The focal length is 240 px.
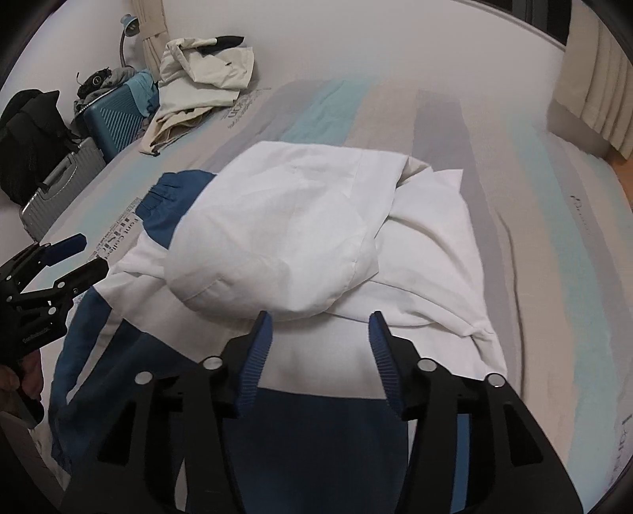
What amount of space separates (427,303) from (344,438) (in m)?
0.144

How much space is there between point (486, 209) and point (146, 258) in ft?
1.795

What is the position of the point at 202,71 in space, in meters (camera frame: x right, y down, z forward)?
(-0.413, -0.649, 0.583)

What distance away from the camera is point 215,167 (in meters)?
0.456

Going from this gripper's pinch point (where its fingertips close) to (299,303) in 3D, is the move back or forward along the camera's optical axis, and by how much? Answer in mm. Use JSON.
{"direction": "forward", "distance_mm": 49}

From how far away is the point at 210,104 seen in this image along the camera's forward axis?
613 millimetres

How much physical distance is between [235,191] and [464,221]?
27.2 centimetres

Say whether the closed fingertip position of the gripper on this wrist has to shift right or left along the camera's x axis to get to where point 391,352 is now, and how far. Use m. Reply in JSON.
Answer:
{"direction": "right", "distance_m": 0.026}

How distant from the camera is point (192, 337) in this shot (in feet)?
0.723

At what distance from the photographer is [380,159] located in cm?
31.3

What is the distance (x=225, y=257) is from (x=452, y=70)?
91.7cm

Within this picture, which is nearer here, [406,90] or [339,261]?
[339,261]

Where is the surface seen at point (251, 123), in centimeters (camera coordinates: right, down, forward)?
(-19.1, -36.6, 57.1)

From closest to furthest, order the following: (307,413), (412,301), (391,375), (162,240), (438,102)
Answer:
1. (391,375)
2. (307,413)
3. (412,301)
4. (162,240)
5. (438,102)

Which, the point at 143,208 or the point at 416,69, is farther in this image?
the point at 416,69

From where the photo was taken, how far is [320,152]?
13.06 inches

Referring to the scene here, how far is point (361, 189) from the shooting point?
11.21 inches

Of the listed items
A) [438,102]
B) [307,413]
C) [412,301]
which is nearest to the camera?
[307,413]

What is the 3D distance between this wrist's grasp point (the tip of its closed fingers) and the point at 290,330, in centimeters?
11.1

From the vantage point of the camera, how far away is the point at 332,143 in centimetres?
47.8

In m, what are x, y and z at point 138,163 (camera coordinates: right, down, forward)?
(-0.551, -0.287, 0.538)

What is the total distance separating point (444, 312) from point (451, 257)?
0.057 m

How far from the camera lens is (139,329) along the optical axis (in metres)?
0.227

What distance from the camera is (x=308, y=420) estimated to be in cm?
17.3

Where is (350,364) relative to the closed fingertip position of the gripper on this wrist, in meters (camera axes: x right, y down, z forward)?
(0.025, 0.059, 0.075)

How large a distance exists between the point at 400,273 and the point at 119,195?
65.0 cm

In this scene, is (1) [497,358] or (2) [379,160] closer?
(1) [497,358]
